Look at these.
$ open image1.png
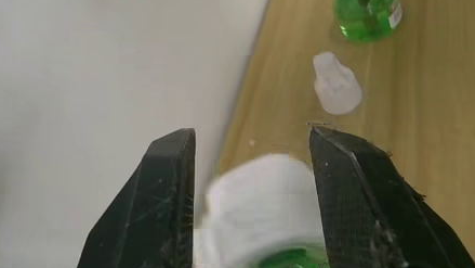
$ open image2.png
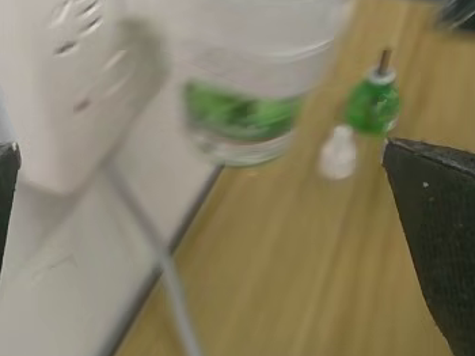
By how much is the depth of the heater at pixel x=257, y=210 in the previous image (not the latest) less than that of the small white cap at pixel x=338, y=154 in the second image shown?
20.4cm
